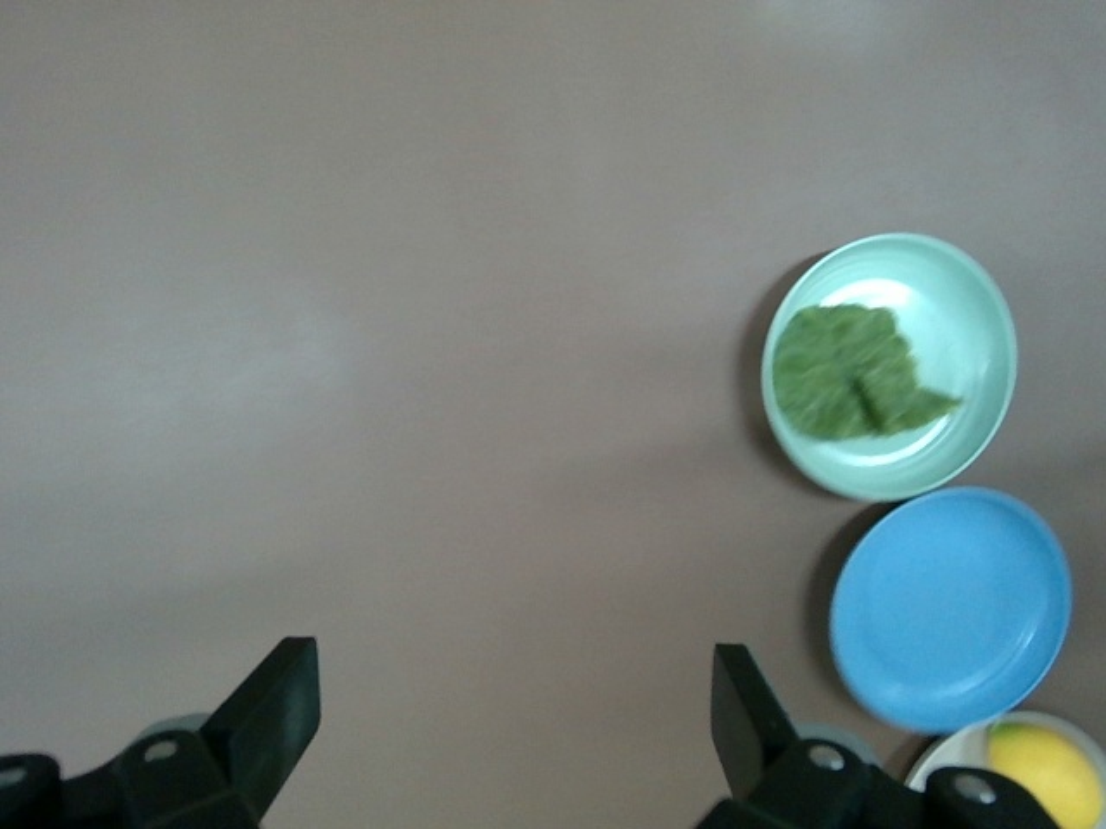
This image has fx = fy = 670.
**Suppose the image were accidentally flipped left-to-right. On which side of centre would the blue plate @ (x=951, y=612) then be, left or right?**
left

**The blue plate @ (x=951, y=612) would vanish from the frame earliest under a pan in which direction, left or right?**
left

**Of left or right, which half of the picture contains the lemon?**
right

